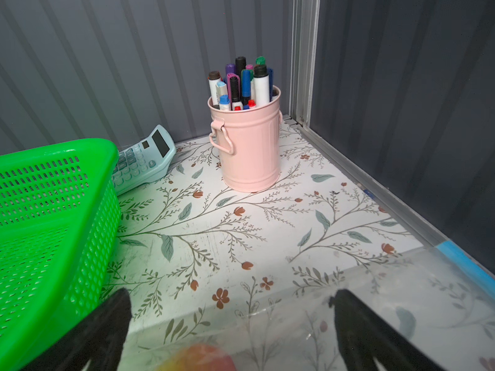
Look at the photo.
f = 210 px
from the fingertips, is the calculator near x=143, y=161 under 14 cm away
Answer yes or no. No
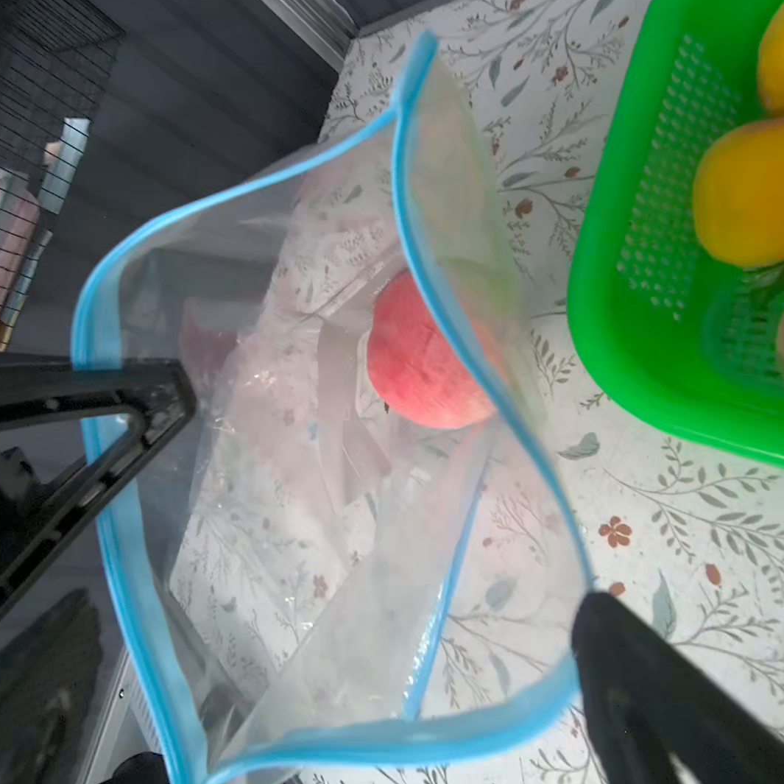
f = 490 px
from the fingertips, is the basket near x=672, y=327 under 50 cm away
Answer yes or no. Yes
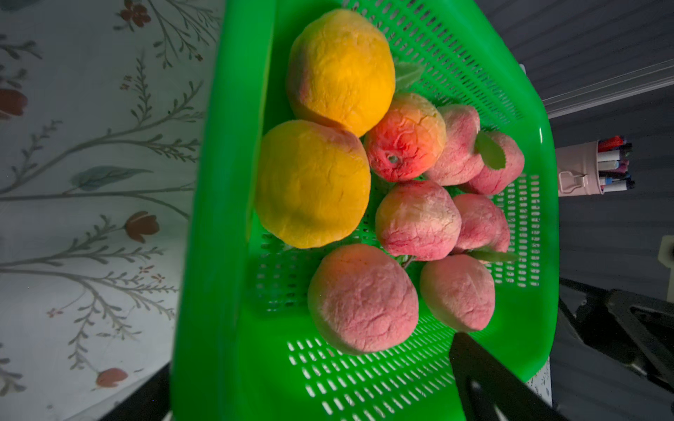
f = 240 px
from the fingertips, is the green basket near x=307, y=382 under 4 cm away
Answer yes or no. No
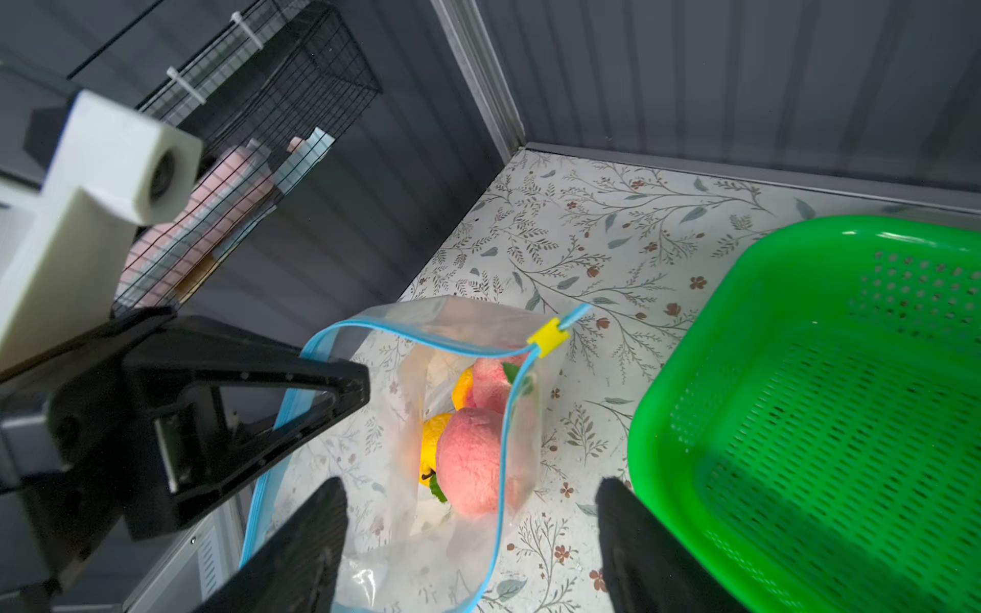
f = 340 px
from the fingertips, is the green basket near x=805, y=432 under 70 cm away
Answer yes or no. Yes
